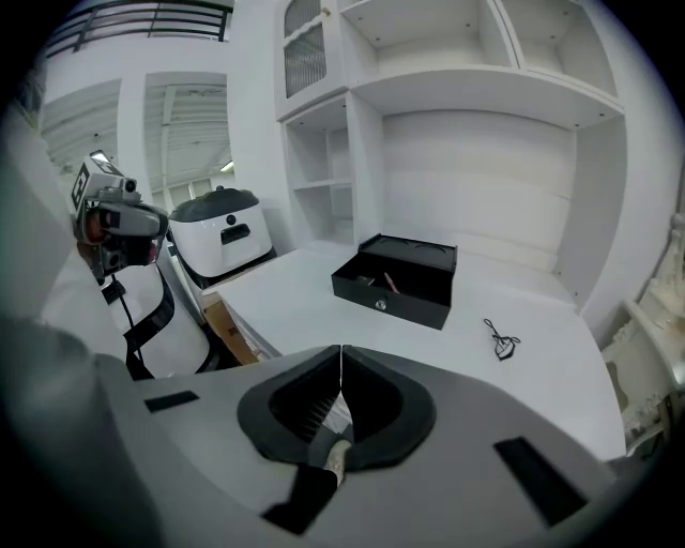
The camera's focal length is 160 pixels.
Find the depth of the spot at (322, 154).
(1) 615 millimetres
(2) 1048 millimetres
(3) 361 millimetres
(1) 615 millimetres
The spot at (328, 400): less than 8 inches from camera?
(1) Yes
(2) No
(1) Yes
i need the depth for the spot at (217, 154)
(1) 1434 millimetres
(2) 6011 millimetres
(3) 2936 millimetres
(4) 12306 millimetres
(3) 2936 millimetres
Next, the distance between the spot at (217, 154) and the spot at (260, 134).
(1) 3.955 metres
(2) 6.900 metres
(1) 3.955 metres
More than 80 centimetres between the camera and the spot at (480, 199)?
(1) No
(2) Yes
(1) No
